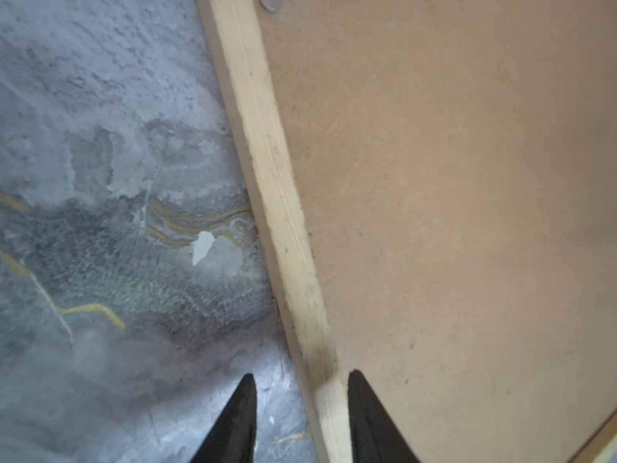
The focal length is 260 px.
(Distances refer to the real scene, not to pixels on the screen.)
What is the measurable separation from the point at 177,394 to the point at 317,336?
58 mm

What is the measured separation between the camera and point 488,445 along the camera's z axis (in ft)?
0.51

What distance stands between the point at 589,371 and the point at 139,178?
315mm

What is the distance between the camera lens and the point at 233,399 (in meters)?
0.08

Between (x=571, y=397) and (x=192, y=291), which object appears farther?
(x=571, y=397)

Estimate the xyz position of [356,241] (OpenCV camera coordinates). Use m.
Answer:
(0.021, 0.004, 0.114)

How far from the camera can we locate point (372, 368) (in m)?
0.12

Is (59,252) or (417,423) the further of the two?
(417,423)

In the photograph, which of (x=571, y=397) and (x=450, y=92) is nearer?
(x=450, y=92)

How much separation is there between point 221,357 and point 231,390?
1.5 cm

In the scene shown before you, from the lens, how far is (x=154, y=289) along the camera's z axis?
9.4 centimetres

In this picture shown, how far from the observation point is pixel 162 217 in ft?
0.31

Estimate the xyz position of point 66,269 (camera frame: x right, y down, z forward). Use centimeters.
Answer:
(-8.1, 1.2, 8.4)

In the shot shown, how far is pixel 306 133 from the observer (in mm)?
103

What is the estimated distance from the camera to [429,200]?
0.425 ft

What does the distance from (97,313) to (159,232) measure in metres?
0.03

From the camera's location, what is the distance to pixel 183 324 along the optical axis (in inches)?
3.86
